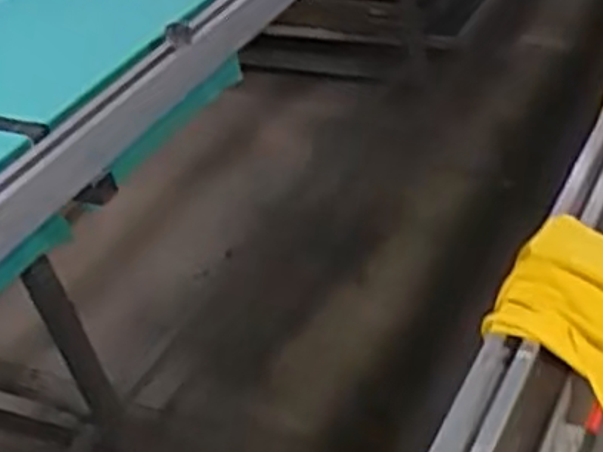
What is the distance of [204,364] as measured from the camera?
7.326 ft

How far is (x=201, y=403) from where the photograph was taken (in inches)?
81.98

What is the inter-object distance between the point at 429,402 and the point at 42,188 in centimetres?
94.4

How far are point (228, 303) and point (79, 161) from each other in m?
1.116

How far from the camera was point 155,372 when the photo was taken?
2237mm

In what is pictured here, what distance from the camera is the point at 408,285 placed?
7.866 feet

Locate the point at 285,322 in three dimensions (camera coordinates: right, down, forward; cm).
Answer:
(-3.7, 24.4, 234.6)

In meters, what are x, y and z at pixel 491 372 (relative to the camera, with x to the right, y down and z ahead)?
(0.180, 0.140, 0.862)

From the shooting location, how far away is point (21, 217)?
1306 mm

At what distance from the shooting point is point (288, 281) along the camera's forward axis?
2.503m

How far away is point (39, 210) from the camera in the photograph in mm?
1320

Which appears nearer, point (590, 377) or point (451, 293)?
point (590, 377)

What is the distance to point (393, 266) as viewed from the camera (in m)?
2.488

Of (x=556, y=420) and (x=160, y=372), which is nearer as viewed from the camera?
(x=556, y=420)

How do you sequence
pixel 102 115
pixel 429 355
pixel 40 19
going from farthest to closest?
pixel 429 355 > pixel 40 19 > pixel 102 115

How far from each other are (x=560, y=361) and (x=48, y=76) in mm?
1178

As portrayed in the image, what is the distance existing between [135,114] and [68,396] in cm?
96.7

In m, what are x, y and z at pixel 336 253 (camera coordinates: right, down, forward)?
(0.098, 0.076, 2.578)

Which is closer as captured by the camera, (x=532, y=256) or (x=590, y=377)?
(x=590, y=377)

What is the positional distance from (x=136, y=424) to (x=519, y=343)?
133.3 cm

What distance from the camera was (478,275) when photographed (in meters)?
2.329

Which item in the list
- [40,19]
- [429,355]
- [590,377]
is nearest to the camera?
[590,377]

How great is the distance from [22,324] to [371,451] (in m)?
0.872
